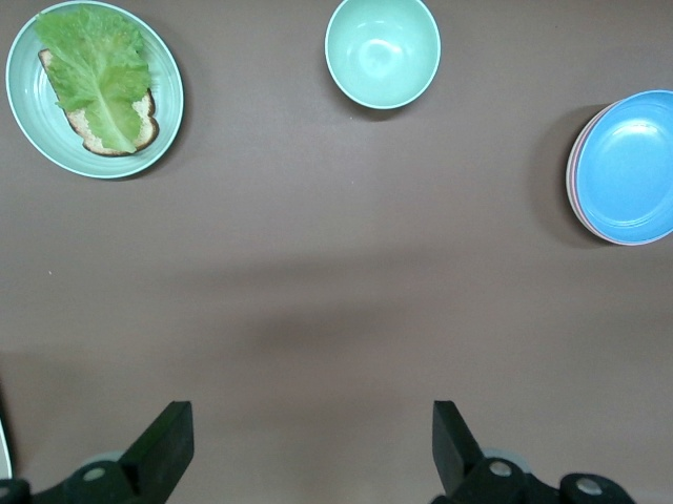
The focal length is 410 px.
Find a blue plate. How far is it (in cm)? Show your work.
Pixel: (625, 163)
Endpoints: (624, 99), (624, 244)
Size in pixels = 244 - 99 = 145 px
Physical size ≈ 19.4 cm
Distance from the camera = focal length × physical size / size in pixels = 410 × 19.4 / 145 = 54.9 cm
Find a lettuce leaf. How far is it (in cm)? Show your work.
Pixel: (99, 72)
Endpoints: (55, 89), (148, 71)
Size in pixels = √((148 - 55)² + (89 - 71)²) = 95 px
Physical size ≈ 11.0 cm
Distance from the camera = focal length × physical size / size in pixels = 410 × 11.0 / 95 = 47.5 cm
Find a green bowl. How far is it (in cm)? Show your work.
Pixel: (382, 42)
Endpoints: (326, 54), (440, 54)
Size in pixels = 440 - 326 = 114 px
Physical size ≈ 13.4 cm
Distance from the camera = focal length × physical size / size in pixels = 410 × 13.4 / 114 = 48.2 cm
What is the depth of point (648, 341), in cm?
62.0
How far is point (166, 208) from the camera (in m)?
0.533
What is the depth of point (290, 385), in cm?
59.0
